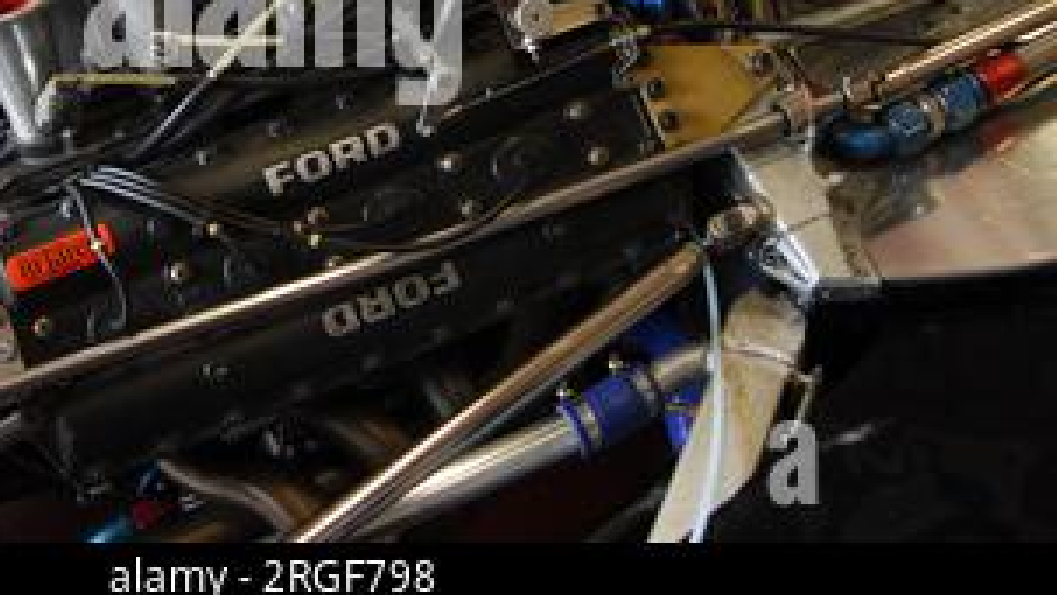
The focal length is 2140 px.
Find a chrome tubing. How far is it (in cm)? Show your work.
Pixel: (505, 397)
Endpoints: (292, 540), (705, 250)
Apparent size = √((705 - 292)² + (540 - 250)²) = 505 px
Actual size ≈ 39.5 cm
Depth = focal length · actual size / apparent size = 2140 · 39.5 / 505 = 167.4 cm
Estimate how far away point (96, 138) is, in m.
1.71
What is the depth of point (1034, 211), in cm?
175.1
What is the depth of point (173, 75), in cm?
167.9
